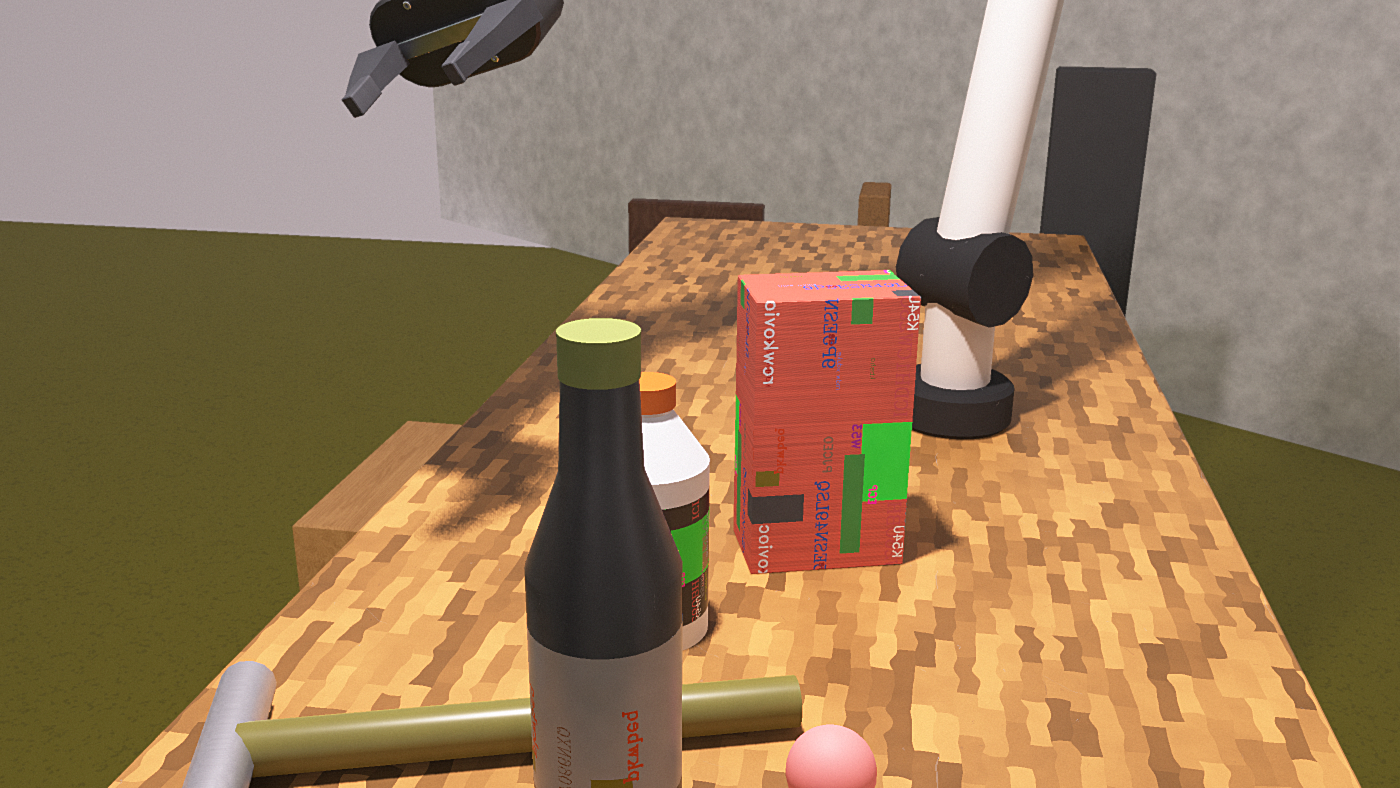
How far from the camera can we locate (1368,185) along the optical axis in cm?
304.2

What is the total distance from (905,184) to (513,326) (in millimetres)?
1393

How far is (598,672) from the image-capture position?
0.457 m

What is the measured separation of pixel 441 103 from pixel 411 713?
540.9cm

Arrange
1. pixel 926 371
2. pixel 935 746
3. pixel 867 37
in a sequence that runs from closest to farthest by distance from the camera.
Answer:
pixel 935 746
pixel 926 371
pixel 867 37

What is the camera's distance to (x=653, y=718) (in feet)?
1.548

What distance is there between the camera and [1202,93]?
326.9cm

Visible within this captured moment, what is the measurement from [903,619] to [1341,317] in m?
2.895

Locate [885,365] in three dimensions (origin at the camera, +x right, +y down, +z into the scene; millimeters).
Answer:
(107, -16, 723)

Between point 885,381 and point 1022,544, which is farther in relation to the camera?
point 1022,544

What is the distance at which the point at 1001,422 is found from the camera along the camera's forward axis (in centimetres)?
96.9

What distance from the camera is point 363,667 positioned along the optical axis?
658mm

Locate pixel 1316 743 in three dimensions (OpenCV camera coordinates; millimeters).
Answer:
(297, 168, 601)

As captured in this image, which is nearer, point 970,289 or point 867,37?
point 970,289

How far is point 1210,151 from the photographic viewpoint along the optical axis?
329.1 centimetres

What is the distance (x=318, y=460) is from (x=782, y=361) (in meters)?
2.659

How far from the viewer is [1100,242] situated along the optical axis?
1.802m
